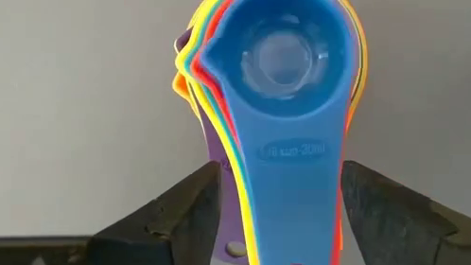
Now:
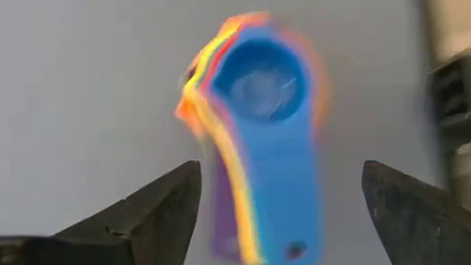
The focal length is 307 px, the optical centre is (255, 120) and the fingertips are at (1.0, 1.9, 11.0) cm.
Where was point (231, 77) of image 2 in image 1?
[237, 44]
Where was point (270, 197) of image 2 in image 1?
[275, 210]
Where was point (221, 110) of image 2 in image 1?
[217, 96]
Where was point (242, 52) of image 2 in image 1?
[255, 7]
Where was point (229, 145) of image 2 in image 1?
[228, 142]
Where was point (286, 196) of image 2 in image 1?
[295, 209]
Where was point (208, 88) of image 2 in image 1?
[202, 64]
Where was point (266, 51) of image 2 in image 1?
[291, 4]
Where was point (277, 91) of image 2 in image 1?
[306, 63]
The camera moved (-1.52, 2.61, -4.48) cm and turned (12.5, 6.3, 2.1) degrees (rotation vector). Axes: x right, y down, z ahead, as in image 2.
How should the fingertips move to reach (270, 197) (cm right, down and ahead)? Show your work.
Same point in image 1: (275, 210)
Lens distortion: small
Corrected for the turn = (275, 210) rotated by (-12.5, -6.3, -2.1) degrees = (246, 289)
Parallax in y = 289 - 197 = 92 px
Pixels from centre = 289 - 120 = 169 px
Depth = (focal length * move down - pixels from centre * move ahead) / parallax = (307 * 2.61 - 169 * (-4.48)) / 92 = (801.27 - (-757.12)) / 92 = 1558.39 / 92 = 16.9 cm
Right of the camera = (x - centre x) * depth / focal length = (270 - 255) * 16.9 / 307 = 0.8 cm
Down from the camera = (y - centre y) * depth / focal length = (197 - 120) * 16.9 / 307 = 4.2 cm
Offset = (right, down, depth) - fingertips = (0.8, 4.2, 16.9) - (1.0, 1.9, 11.0) = (-0.2, 2.3, 5.9) cm
Between the fingers? no
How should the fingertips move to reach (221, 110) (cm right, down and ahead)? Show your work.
Same point in image 1: (217, 96)
Lens distortion: small
Corrected for the turn = (217, 96) rotated by (-12.5, -6.3, -2.1) degrees = (182, 166)
Parallax in y = 166 - 110 = 56 px
Pixels from centre = 166 - 120 = 46 px
Depth = (focal length * move down - pixels from centre * move ahead) / parallax = (307 * 2.61 - 46 * (-4.48)) / 56 = (801.27 - (-206.08)) / 56 = 1007.35 / 56 = 18.0 cm
Right of the camera = (x - centre x) * depth / focal length = (221 - 255) * 18.0 / 307 = -2.0 cm
Down from the camera = (y - centre y) * depth / focal length = (110 - 120) * 18.0 / 307 = -0.6 cm
Offset = (right, down, depth) - fingertips = (-2.0, -0.6, 18.0) - (1.0, 1.9, 11.0) = (-3.0, -2.5, 7.0) cm
Between the fingers? no
